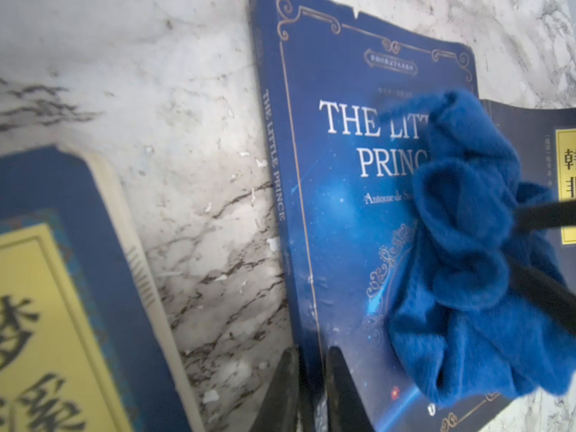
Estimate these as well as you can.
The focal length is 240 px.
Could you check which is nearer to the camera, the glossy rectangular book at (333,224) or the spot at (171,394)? The spot at (171,394) sits closer.
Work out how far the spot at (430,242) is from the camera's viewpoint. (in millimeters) The spot at (430,242) sits about 112 millimeters away.
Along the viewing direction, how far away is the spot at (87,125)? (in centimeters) I'd estimate 8.3 centimeters.
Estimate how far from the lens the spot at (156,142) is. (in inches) 3.5 inches.
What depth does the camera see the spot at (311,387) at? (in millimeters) I'd say 90 millimeters.
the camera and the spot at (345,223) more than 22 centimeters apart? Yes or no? no
